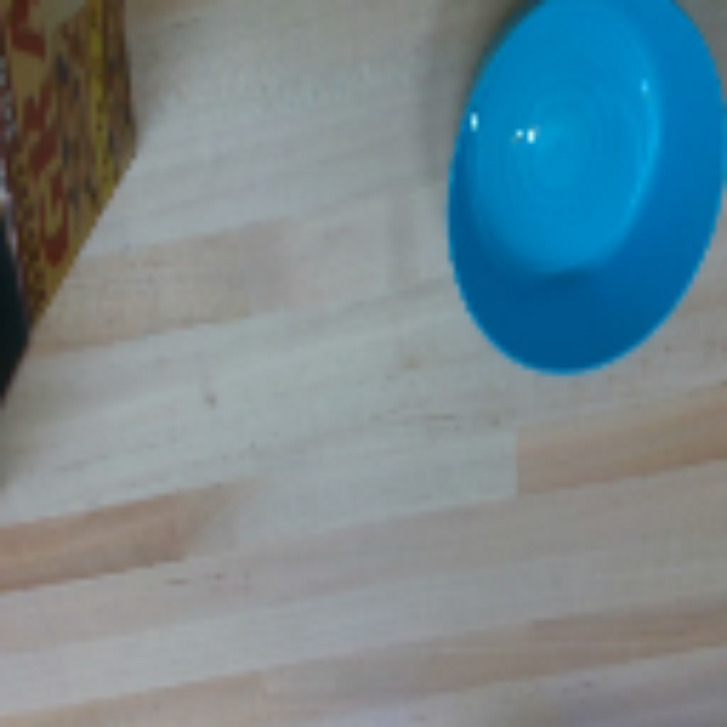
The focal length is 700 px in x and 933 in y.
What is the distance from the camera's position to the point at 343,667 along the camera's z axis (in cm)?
44.8

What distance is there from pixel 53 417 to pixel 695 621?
1.290 feet

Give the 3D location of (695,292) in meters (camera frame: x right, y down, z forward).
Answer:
(0.176, -0.028, 0.376)

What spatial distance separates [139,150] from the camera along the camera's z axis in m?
0.350

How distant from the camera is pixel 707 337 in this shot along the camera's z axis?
1.268 feet

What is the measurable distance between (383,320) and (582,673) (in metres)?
0.221

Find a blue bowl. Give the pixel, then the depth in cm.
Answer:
(593, 178), 37.3 cm

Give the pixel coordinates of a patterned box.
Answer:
[59, 127]

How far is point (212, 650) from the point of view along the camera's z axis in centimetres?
44.2

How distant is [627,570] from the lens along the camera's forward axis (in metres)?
0.427

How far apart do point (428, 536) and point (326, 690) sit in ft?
0.351

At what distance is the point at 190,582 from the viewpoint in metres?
0.426

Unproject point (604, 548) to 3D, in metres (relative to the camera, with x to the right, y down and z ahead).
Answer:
(0.144, 0.083, 0.422)

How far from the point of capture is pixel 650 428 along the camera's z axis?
0.399 m

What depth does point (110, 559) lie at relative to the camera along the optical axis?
420mm

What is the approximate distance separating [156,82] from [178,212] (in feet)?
0.158
